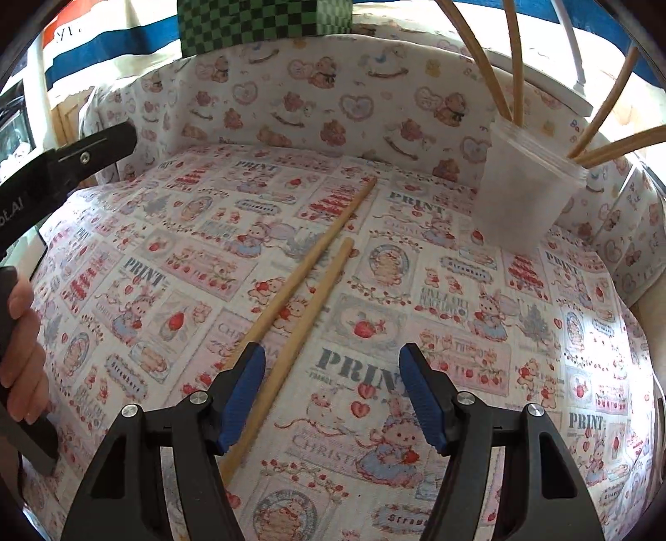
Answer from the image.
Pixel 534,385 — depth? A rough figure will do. 11 centimeters
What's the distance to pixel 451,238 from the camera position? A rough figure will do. 19 centimeters
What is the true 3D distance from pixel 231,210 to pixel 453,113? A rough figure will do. 23 centimeters
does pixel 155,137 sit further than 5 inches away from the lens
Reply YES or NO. YES
